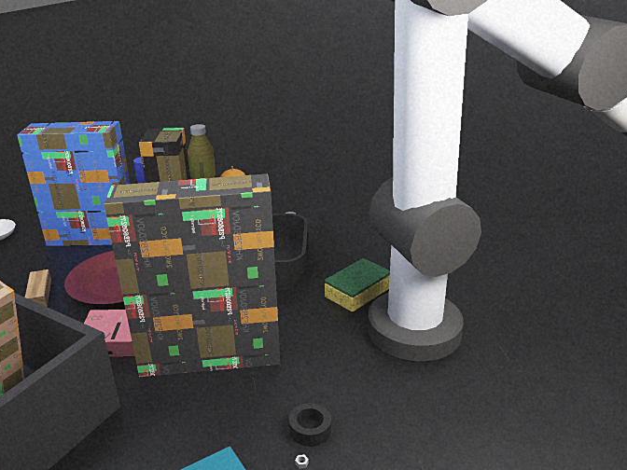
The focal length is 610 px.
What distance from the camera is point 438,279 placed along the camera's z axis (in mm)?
804

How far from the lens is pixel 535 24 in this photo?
68.6cm

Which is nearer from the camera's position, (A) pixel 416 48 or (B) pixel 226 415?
(A) pixel 416 48

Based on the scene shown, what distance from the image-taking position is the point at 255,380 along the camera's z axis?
80.3 cm

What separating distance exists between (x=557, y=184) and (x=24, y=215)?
1128 mm

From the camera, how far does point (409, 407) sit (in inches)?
29.97

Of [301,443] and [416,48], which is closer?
[416,48]

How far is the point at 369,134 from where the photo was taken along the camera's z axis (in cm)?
161.6

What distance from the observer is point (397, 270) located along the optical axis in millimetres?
811

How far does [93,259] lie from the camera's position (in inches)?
41.33

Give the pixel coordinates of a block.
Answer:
(38,286)

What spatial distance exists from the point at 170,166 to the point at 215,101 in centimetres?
93.8

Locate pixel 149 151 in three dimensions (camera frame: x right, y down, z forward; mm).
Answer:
(-281, -144, 1025)

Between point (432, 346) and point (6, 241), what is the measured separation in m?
0.831

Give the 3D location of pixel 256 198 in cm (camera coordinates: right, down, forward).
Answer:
(-6.7, -4.3, 70.3)

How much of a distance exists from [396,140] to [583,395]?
1.297ft

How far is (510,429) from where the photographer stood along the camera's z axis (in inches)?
28.75
